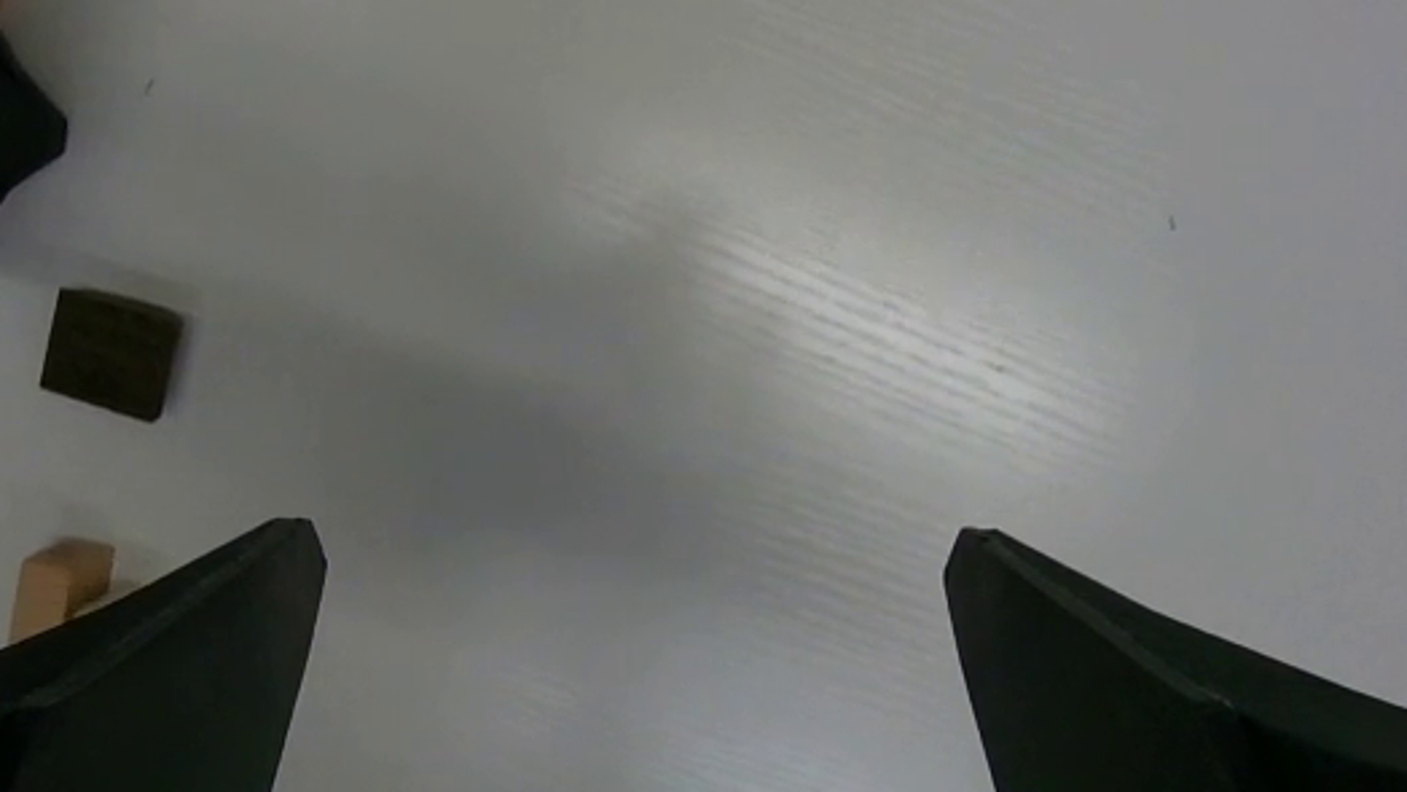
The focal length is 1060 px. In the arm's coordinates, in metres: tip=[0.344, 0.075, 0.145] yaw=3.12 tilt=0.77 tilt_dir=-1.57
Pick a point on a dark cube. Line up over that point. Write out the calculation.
Dark cube: at (111, 350)
Where the gripper would land: (644, 430)
Offset right in the picture ≈ -0.147 m
Offset up in the picture ≈ 0.024 m
Picture right, in the arm's axes = (cos(yaw), sin(yaw)) = (cos(3.12), sin(3.12)) = (-1.000, 0.022)
Picture up, in the arm's axes = (-sin(yaw), cos(yaw)) = (-0.022, -1.000)
Move = offset right · picture right + offset up · picture up = -0.147 · (-1.000, 0.022) + 0.024 · (-0.022, -1.000) = (0.146, -0.027) m
Target = tip + move = (0.344, 0.075) + (0.146, -0.027) = (0.490, 0.048) m
Length of the move = √(0.146² + (-0.027)²) = 0.148 m
Already lined up (within 0.02 m)? 0.148 ≥ 0.02, so no
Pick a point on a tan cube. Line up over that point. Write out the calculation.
Tan cube: at (65, 583)
Where the gripper would land: (644, 430)
Offset right in the picture ≈ -0.160 m
Offset up in the picture ≈ -0.040 m
Picture right, in the arm's axes = (cos(yaw), sin(yaw)) = (cos(3.12), sin(3.12)) = (-1.000, 0.022)
Picture up, in the arm's axes = (-sin(yaw), cos(yaw)) = (-0.022, -1.000)
Move = offset right · picture right + offset up · picture up = -0.160 · (-1.000, 0.022) + (-0.040) · (-0.022, -1.000) = (0.161, 0.036) m
Target = tip + move = (0.344, 0.075) + (0.161, 0.036) = (0.505, 0.111) m
Length of the move = √(0.161² + 0.036²) = 0.165 m
Already lined up (within 0.02 m)? 0.165 ≥ 0.02, so no
